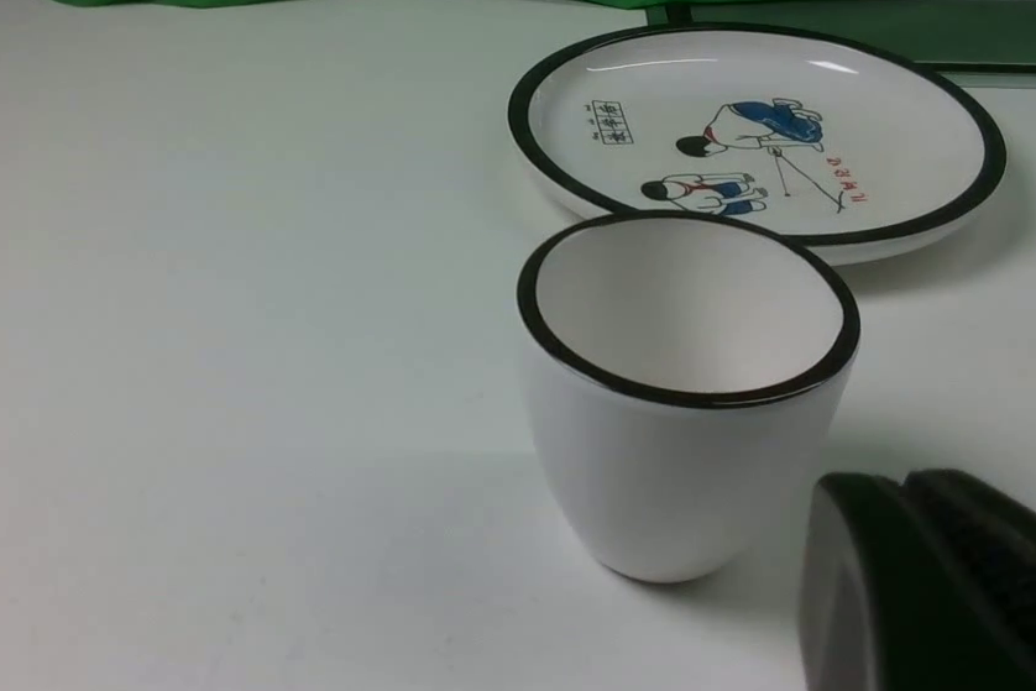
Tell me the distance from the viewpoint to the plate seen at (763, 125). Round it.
That's 48 cm.
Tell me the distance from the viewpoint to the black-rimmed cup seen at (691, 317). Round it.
That's 29 cm.
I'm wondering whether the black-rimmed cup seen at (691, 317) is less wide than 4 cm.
No
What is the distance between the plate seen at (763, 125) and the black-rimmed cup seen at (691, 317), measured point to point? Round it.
About 21 cm.
